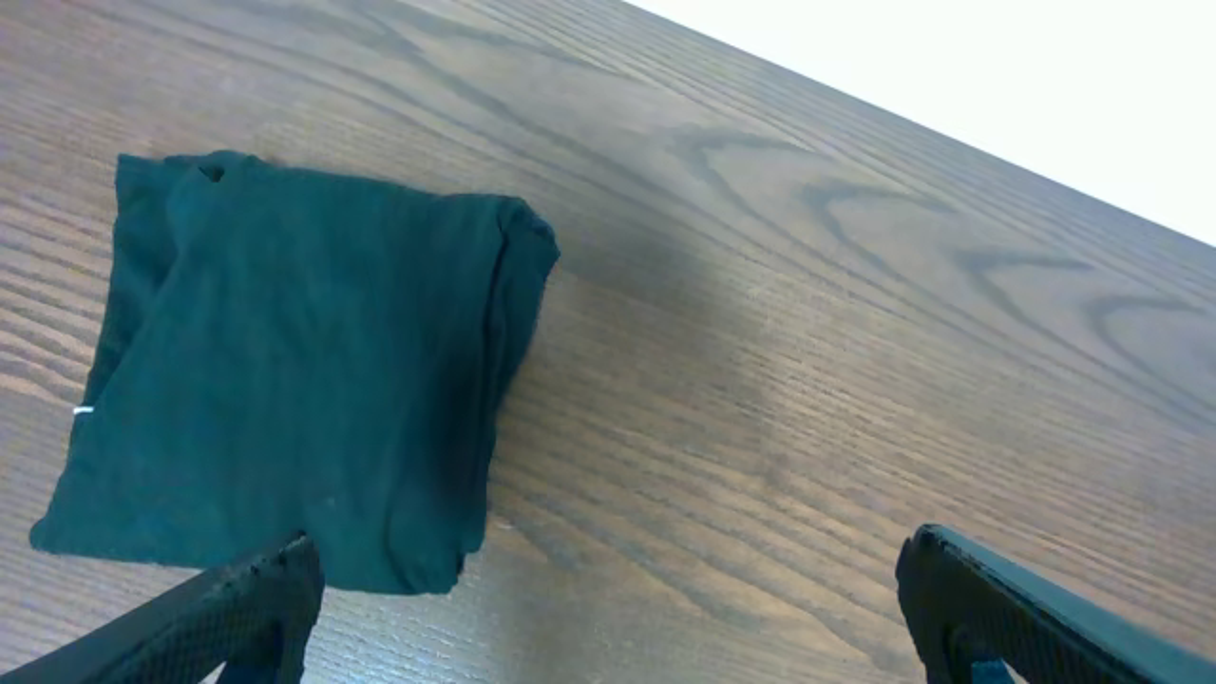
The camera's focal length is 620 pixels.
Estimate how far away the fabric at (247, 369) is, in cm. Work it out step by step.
Actual span ≈ 16.8 cm
Endpoints: (98, 345), (494, 410)
Span in pixels = √((494 - 98)² + (410 - 345)²) = 401 px
Depth = focal length · actual span / span in pixels = 620 · 16.8 / 401 = 26.0 cm
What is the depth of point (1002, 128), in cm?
41.2
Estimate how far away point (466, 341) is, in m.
0.269
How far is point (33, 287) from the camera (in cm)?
26.8
